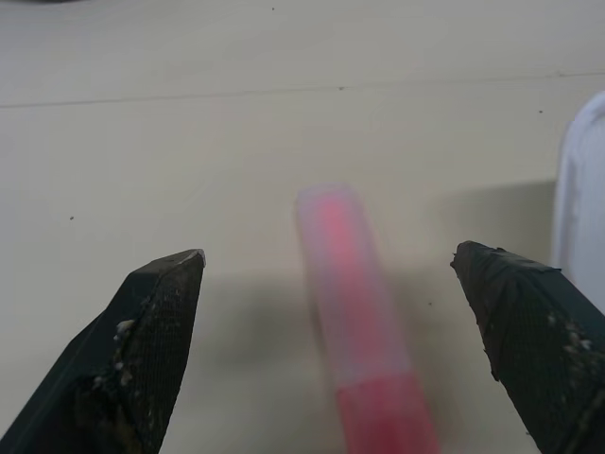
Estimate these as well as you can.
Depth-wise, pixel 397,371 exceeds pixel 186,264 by 3.0 cm.
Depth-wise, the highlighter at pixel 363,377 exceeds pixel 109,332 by 5.7 cm.
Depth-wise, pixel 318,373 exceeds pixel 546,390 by 6.2 cm.
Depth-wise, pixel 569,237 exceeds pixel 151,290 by 2.5 cm.
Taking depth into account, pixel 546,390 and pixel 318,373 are 7.6 cm apart.
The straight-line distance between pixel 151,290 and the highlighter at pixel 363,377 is 7.7 cm.
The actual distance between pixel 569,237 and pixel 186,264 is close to 9.7 cm.
